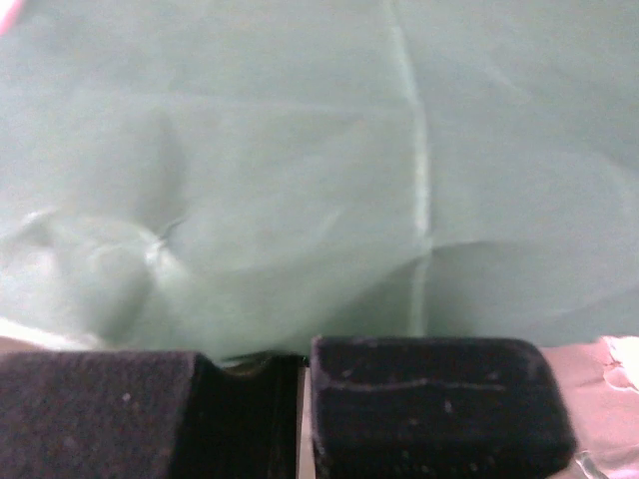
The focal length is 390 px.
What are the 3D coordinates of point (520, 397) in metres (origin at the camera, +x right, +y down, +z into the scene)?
(0.016, 0.013, 0.032)

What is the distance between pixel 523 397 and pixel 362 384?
0.043ft

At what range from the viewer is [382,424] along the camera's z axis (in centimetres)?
3.0

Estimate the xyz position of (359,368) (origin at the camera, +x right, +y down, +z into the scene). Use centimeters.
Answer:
(0.3, 1.1, 3.3)

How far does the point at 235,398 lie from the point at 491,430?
0.082 feet

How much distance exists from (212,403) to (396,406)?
1.6 cm

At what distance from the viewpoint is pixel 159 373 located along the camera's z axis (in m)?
0.03

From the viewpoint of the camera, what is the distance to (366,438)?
0.03 metres

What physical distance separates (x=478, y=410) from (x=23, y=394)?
0.121 feet

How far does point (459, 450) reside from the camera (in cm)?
2.9

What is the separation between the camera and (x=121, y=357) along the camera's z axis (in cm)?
3.4

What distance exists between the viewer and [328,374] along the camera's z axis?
3.5 cm

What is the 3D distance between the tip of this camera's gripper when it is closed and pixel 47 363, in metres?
0.12

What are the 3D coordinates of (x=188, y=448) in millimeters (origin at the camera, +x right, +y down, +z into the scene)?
(-11, 16, 30)

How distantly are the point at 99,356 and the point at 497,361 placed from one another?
3.5cm

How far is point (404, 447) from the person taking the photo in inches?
1.15

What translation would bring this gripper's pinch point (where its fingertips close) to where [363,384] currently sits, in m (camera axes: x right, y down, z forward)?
(0.006, -0.005, -0.117)

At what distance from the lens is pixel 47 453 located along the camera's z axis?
0.03 metres

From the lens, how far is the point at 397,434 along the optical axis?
0.098 ft
